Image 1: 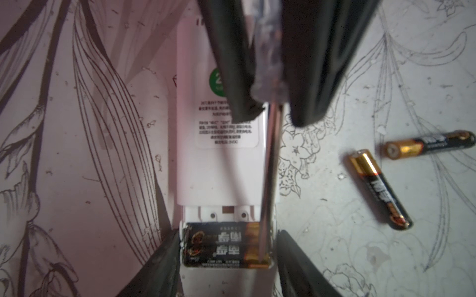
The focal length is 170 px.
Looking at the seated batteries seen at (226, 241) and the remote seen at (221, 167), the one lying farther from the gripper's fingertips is the remote.
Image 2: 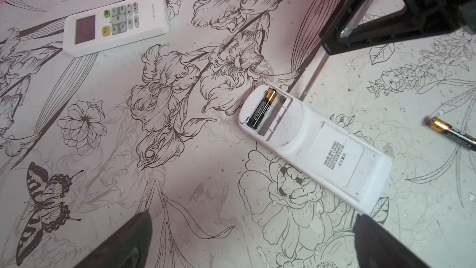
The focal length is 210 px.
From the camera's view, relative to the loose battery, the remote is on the left.
